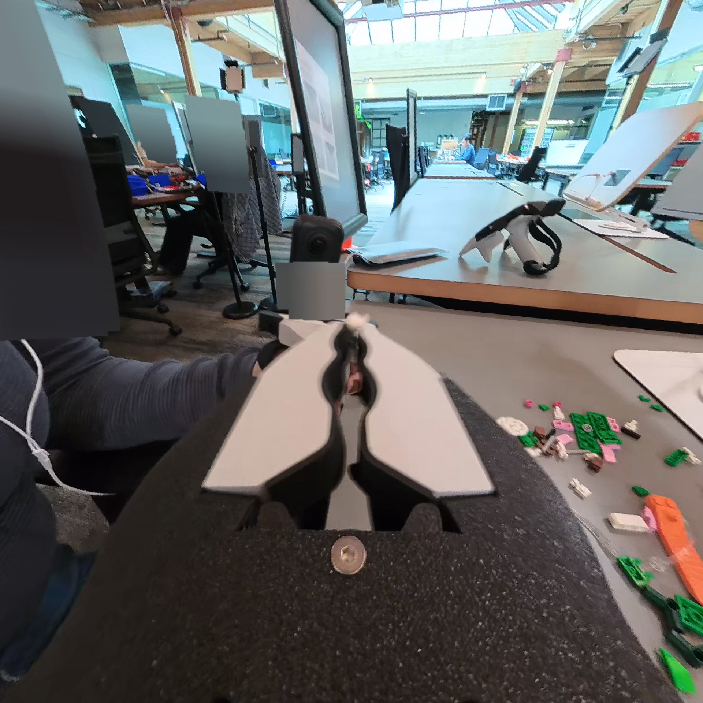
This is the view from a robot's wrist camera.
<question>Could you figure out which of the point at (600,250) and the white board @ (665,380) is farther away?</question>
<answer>The point at (600,250)</answer>
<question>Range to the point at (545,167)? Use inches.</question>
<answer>183.5 inches</answer>
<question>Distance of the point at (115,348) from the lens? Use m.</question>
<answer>1.707 metres</answer>
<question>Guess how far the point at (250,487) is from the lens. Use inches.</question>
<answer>2.5 inches</answer>
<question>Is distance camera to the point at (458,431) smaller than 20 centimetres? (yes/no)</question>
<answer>Yes</answer>
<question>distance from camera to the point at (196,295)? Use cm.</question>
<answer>234.4 centimetres</answer>
